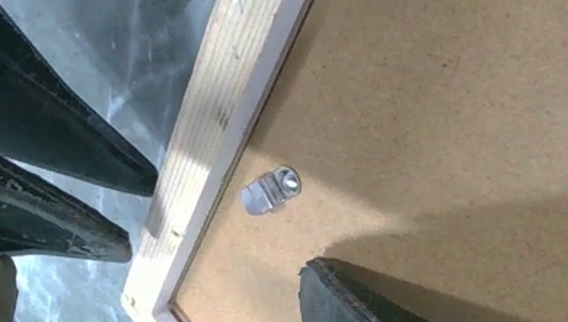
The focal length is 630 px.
Looking at the surface at x=342, y=163 and the surface at x=545, y=96, the camera sits closer to the surface at x=545, y=96.
From the lens, the surface at x=58, y=219 is about 15.8 centimeters away.
From the viewpoint of this photo, the surface at x=278, y=308 is 17.1 centimeters away.
Between the surface at x=332, y=108 and the surface at x=278, y=308, the distance is 6.4 centimeters.
The distance from the camera to the surface at x=332, y=108 is 13.4 centimeters.
The surface at x=5, y=273 is at a depth of 13.2 centimeters.
From the look of it, the surface at x=239, y=300 is 18.4 centimeters from the camera.
